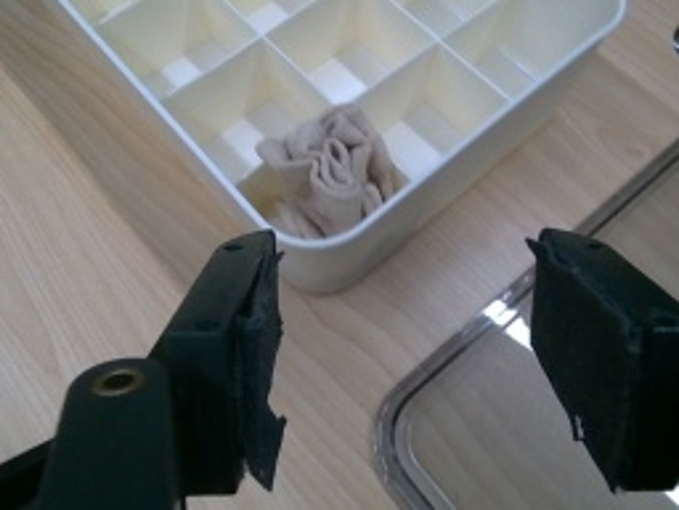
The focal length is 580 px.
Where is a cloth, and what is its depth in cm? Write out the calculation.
Pixel: (327, 160)
Edge pixels: (284, 195), (385, 148)
Apparent size = √((385 − 284)² + (195 − 148)²) = 111 px
Physical size ≈ 4.7 cm
Depth = focal length × physical size ÷ apparent size = 580 × 4.7 ÷ 111 = 24.6 cm
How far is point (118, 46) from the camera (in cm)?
29.6
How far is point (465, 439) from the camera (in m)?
0.251
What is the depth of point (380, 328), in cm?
27.1
